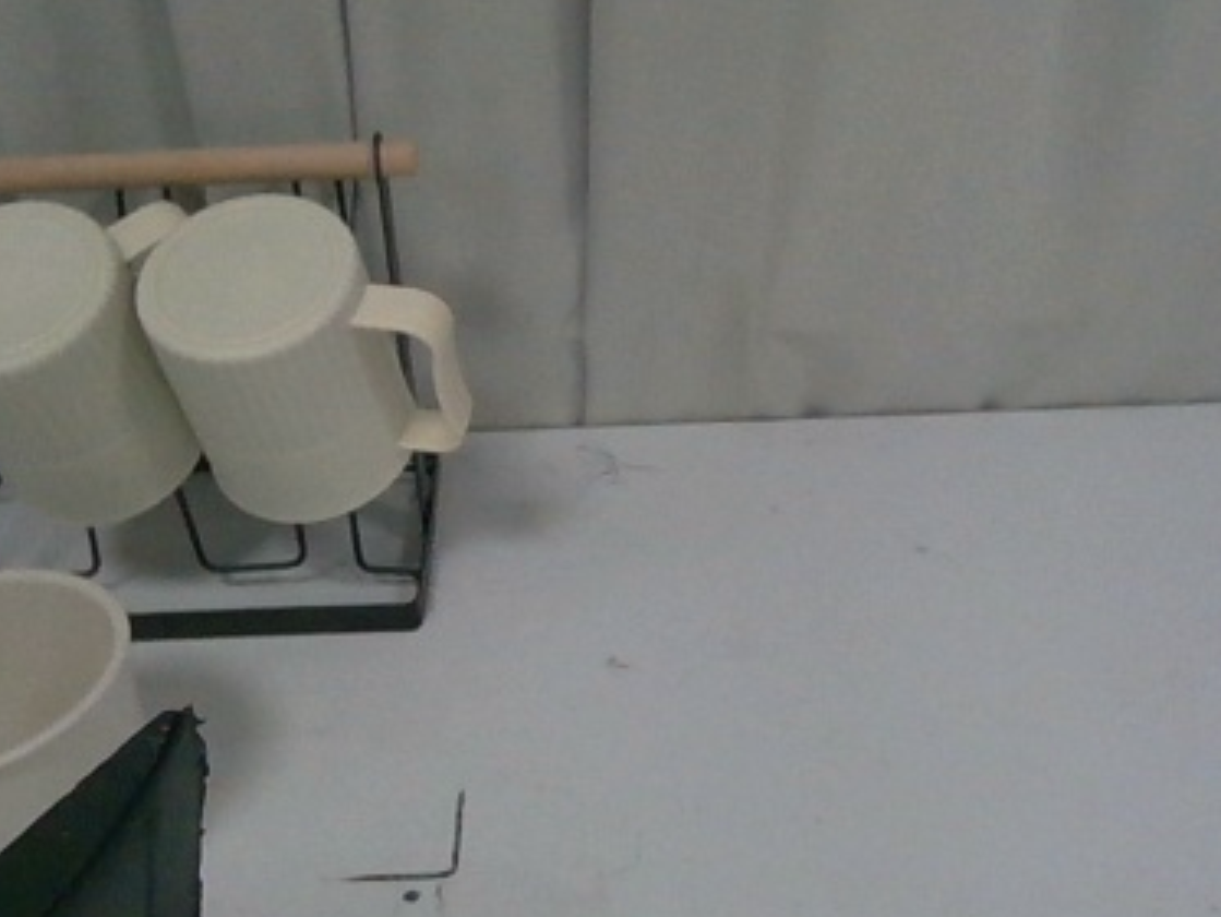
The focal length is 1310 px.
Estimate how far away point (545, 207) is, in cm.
57.3
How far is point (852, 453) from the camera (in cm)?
62.9
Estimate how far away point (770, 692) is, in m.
0.487
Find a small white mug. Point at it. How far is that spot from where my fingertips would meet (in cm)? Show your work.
Where the fingertips would meet: pixel (680, 718), depth ≈ 10.0 cm
Small white mug: pixel (11, 309), depth ≈ 42.4 cm
Forward = object depth - fingertip depth = 42.4 - 10.0 = 32.4 cm
Right of the fingertips ≈ -19.3 cm
Down from the fingertips ≈ -6.0 cm
Total distance = √(forward² + right² + down²) = √(32.4² + (-19.3)² + (-6.0)²) = 38.2 cm
